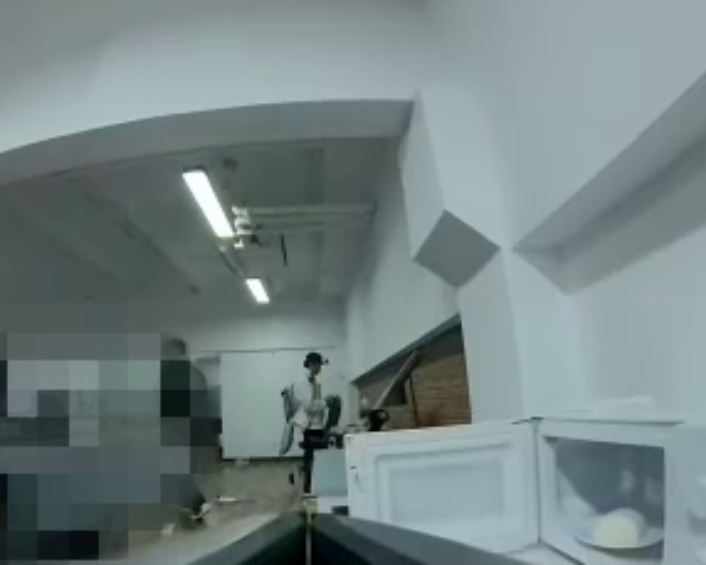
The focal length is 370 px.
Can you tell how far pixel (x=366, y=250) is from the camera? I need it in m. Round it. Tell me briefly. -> Pixel (x=366, y=250) sits about 4.2 metres away.
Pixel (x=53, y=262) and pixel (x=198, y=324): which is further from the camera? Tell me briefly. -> Pixel (x=198, y=324), it's more distant.
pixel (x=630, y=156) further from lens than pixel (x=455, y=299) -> Nope
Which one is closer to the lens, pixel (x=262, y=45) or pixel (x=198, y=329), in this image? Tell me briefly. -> Pixel (x=262, y=45), I think.
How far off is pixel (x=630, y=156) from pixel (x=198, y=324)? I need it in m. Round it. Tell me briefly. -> Close to 5.0 metres.
